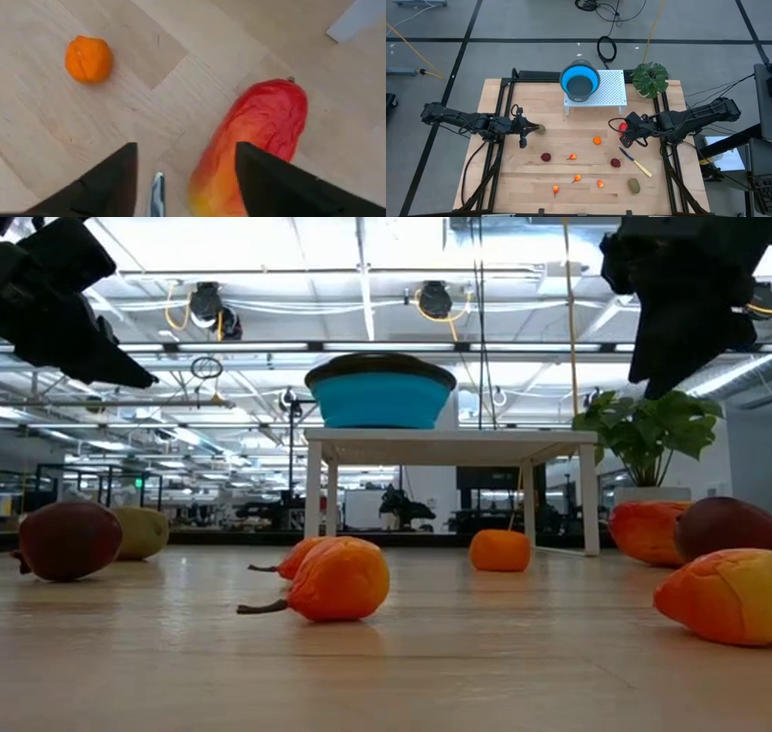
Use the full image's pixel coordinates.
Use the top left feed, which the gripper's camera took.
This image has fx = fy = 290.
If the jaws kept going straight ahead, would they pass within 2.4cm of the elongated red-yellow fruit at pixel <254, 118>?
Nope.
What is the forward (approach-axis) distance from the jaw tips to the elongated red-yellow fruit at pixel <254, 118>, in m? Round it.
About 0.08m.
